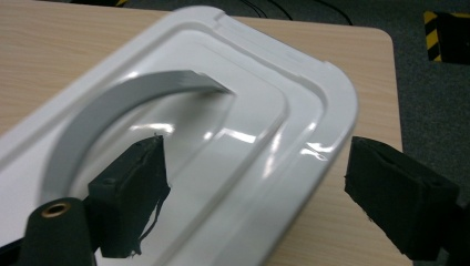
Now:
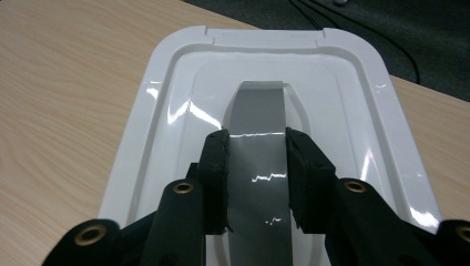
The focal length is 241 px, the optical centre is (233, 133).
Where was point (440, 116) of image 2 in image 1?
[338, 44]
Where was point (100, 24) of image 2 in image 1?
[18, 46]
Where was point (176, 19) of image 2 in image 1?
[93, 23]
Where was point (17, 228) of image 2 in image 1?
out of view
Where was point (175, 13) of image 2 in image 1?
[91, 18]
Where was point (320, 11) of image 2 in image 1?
out of view
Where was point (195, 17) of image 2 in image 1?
[111, 16]
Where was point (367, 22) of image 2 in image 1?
out of view
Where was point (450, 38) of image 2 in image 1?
out of view
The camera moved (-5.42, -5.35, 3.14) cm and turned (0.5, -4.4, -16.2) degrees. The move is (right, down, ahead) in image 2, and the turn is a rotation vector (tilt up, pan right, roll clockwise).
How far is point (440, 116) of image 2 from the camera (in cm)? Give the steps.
Same point in image 1: (338, 44)
Lens distortion: small
With the camera's turn undone = (338, 44) rotated by (-0.5, 4.4, 16.2) degrees = (382, 79)
Disparity in x = 382 - 440 = -58 px
Pixels from centre = 382 - 233 = 149 px
Depth = (focal length * move right - pixels from centre * move ahead) / disparity = (241 * (-5.42) - 149 * 3.14) / (-58) = (-1306.22 - 467.86) / (-58) = -1774.08 / (-58) = 30.6 cm
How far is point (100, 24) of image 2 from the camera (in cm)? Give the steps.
Same point in image 1: (18, 46)
Lens distortion: small
With the camera's turn undone = (18, 46) rotated by (-0.5, 4.4, 16.2) degrees = (79, 3)
Disparity in x = 79 - 100 = -21 px
Pixels from centre = 79 - 233 = -154 px
Depth = (focal length * move right - pixels from centre * move ahead) / disparity = (241 * (-5.42) - (-154) * 3.14) / (-21) = (-1306.22 - (-483.56)) / (-21) = -822.66 / (-21) = 39.2 cm
